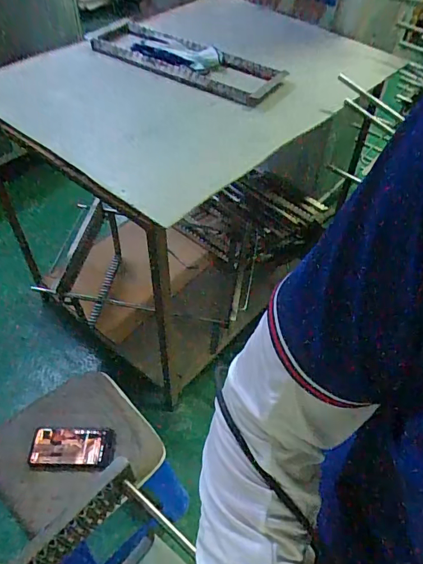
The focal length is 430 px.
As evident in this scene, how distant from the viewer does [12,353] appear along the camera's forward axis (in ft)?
5.143

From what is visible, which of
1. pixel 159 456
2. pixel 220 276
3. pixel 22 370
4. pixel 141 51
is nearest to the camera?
pixel 159 456

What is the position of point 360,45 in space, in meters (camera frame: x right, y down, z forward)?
(0.537, -0.846, 1.584)

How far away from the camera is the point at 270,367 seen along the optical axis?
10.84 inches

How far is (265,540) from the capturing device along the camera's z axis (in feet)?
0.887

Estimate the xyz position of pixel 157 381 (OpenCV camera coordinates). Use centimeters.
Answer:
(-18.6, 34.7, 146.8)

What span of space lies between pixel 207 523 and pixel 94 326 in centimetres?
121.8

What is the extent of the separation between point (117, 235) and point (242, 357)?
153.6 centimetres

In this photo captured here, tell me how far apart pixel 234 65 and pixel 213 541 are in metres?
1.397

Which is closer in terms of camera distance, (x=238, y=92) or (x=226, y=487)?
(x=226, y=487)

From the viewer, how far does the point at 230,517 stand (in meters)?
0.285

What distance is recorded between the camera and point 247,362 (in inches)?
12.11

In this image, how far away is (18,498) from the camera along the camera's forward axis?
81.5 cm

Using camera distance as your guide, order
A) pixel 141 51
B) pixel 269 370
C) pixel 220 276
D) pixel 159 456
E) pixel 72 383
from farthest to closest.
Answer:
1. pixel 220 276
2. pixel 141 51
3. pixel 72 383
4. pixel 159 456
5. pixel 269 370

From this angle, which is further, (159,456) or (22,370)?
(22,370)

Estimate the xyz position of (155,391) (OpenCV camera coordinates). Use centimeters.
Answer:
(-19.6, 38.0, 146.7)

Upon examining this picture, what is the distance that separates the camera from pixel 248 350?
1.034 feet

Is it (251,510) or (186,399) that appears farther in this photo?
(186,399)

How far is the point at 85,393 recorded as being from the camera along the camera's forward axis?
98.0 centimetres

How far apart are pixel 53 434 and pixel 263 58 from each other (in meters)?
1.229

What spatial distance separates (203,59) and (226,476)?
142.4 cm

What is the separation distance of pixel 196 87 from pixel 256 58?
0.835ft

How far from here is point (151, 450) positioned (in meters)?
0.898
